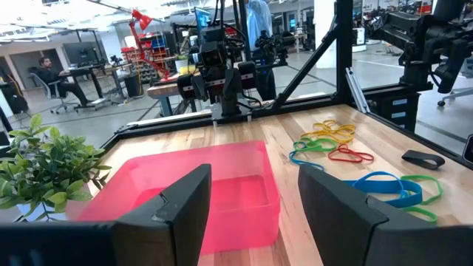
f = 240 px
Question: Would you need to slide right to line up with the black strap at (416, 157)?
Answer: Yes.

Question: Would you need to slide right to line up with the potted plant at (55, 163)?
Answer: No.

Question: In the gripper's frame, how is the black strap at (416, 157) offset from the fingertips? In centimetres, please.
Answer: 29.4 centimetres right, then 12.0 centimetres down, then 27.3 centimetres forward.

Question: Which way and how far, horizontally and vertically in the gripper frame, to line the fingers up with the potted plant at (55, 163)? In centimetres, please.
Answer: 27.4 centimetres left, then 9.9 centimetres down.

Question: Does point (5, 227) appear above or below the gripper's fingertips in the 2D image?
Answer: Below.

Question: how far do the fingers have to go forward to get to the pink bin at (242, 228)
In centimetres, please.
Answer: 13.1 centimetres.

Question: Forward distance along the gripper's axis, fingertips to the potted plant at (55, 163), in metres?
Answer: 0.208 metres.

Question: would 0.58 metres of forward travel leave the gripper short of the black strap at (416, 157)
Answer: No.

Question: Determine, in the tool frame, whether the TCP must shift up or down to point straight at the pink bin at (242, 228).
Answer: Down.

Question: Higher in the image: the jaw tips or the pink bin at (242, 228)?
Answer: The jaw tips.

